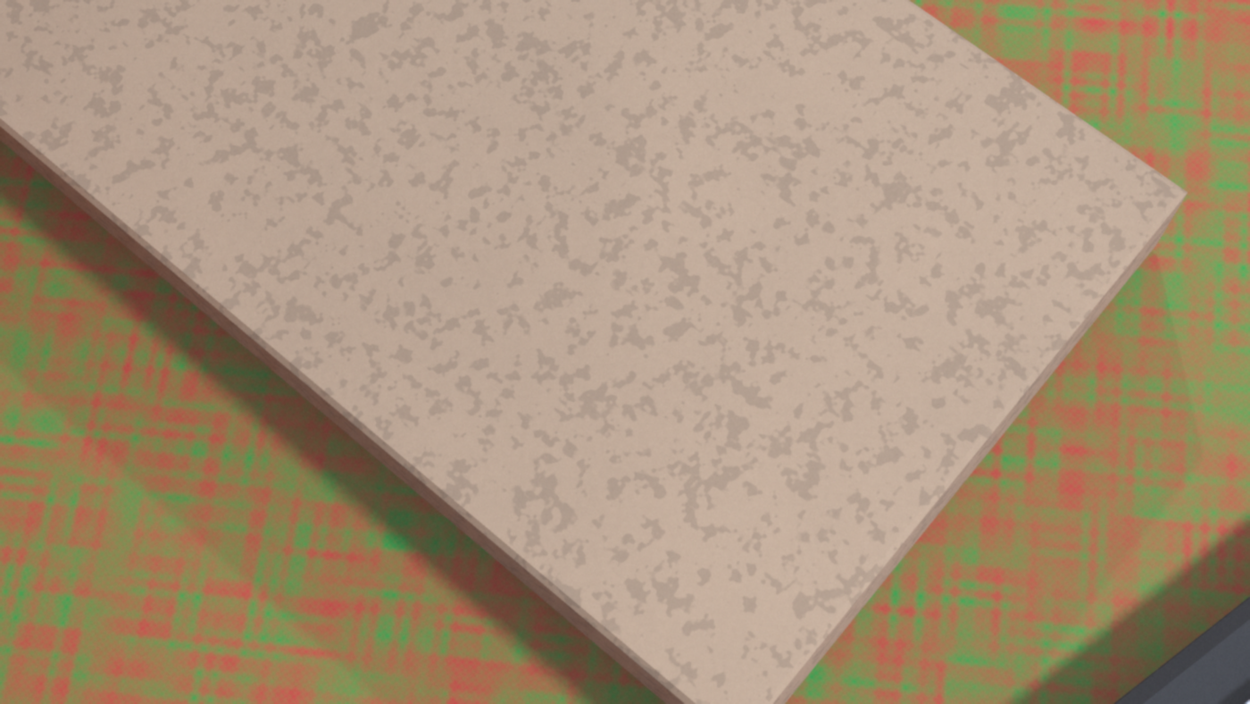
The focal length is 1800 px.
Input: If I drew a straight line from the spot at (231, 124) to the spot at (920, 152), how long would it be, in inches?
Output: 3.8 inches.
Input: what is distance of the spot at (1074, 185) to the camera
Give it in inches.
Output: 9.6 inches.
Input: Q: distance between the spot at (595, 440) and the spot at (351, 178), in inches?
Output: 2.0 inches.
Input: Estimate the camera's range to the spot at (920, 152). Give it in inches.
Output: 9.7 inches.
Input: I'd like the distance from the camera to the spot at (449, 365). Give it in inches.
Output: 9.4 inches.
